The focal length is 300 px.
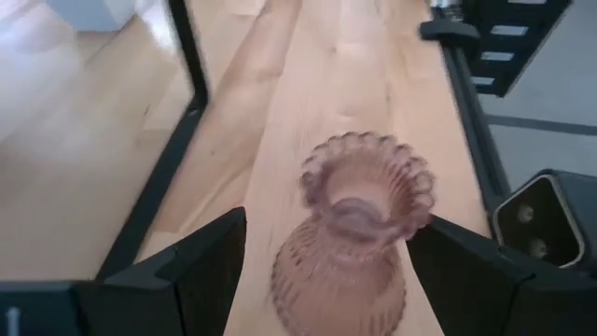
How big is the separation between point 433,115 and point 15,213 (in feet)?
0.97

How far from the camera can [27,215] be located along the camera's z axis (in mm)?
181

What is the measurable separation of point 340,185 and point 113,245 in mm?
148

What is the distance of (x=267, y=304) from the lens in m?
0.15

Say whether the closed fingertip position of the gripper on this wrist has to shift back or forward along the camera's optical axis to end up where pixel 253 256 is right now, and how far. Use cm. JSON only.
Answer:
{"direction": "forward", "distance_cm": 5.9}

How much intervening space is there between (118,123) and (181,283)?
0.703 feet

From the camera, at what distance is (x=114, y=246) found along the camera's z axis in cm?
17.0

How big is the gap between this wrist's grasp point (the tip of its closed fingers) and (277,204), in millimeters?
83

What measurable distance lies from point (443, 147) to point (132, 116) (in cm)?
23.9

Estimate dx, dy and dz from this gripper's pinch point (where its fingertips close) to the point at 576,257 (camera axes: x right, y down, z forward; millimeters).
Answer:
(100, 15, 9)

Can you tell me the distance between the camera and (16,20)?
1.067 feet

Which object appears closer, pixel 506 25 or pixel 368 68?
pixel 368 68

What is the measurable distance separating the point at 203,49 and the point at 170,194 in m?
0.17

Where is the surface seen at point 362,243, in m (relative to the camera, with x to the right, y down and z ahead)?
(0.017, 0.020, 0.082)

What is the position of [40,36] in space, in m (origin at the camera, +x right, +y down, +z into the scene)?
(-0.267, -0.137, 0.306)

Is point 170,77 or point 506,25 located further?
point 506,25

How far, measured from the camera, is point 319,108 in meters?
0.24

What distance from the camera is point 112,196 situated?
0.19 meters

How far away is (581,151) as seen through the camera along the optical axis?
1.32 m

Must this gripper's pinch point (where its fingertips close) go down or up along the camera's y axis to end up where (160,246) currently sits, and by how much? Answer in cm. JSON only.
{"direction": "down", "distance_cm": 2.4}

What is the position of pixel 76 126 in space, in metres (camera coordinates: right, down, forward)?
(-0.172, -0.034, 0.228)

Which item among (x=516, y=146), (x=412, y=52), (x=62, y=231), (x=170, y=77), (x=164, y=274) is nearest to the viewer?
(x=164, y=274)

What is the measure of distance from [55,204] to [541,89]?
2058 millimetres

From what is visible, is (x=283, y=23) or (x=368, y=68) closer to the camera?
(x=368, y=68)

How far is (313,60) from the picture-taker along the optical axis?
0.29m

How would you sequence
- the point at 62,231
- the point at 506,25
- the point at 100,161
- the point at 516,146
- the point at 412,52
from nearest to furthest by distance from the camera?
the point at 62,231
the point at 100,161
the point at 412,52
the point at 506,25
the point at 516,146

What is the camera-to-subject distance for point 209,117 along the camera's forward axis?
23.7 cm
